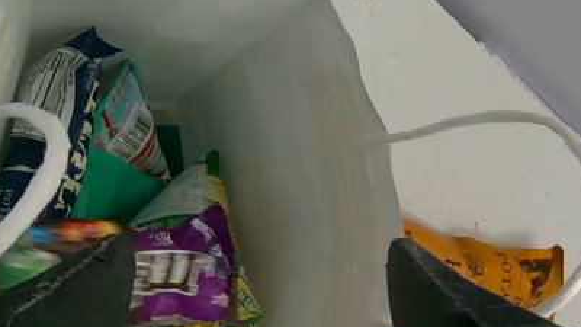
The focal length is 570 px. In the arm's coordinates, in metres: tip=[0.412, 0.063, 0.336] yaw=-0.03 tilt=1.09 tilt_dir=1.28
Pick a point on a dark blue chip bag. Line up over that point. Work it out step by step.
Dark blue chip bag: at (61, 82)
Going straight down, the gripper lands at: (144, 257)
Error right in the image ≈ -0.039 m
Error up in the image ≈ 0.082 m
Image right, in the arm's axes = (cos(yaw), sin(yaw)) = (cos(-0.03), sin(-0.03)) = (1.000, -0.030)
Image up, in the arm's axes = (-sin(yaw), cos(yaw)) = (0.030, 1.000)
Move = error right * image right + error up * image up = -0.039 * (1.000, -0.030) + 0.082 * (0.030, 1.000) = (-0.037, 0.083) m
Target = tip + move = (0.412, 0.063) + (-0.037, 0.083) = (0.375, 0.146) m
Length of the move = sqrt((-0.037)^2 + 0.083^2) = 0.091 m
Lined up already (within 0.02 m)? 0.091 >= 0.02, so no
